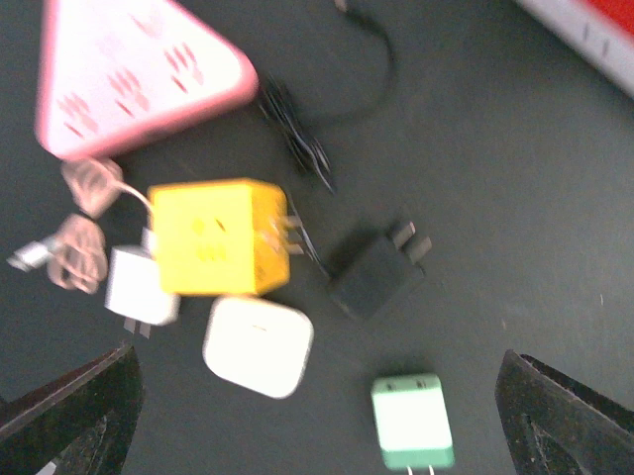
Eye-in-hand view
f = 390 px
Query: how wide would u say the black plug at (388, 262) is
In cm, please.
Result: roughly 2.9 cm
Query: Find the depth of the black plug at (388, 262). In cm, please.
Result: roughly 21.9 cm
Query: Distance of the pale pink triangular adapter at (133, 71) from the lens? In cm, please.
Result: roughly 24.2 cm
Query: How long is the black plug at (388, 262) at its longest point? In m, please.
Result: roughly 0.066 m
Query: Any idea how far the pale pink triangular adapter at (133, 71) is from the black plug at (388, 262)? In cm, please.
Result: roughly 19.7 cm
